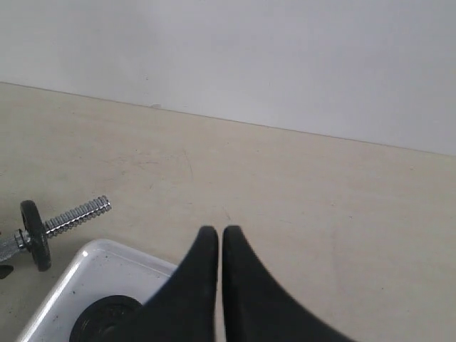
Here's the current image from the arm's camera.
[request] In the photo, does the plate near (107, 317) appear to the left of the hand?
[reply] Yes.
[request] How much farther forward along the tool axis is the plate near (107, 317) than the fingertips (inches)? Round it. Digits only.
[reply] 9
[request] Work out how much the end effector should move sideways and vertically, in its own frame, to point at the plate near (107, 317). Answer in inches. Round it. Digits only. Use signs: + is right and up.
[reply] [-5, -10]
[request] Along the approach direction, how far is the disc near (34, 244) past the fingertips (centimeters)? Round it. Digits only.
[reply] 23
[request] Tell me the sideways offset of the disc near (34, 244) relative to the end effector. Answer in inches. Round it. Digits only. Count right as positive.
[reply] -8
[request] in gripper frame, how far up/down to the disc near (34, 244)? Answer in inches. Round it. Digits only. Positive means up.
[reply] -6
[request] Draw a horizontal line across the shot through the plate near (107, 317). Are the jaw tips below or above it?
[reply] Above.
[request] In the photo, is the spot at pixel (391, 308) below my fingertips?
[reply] Yes.
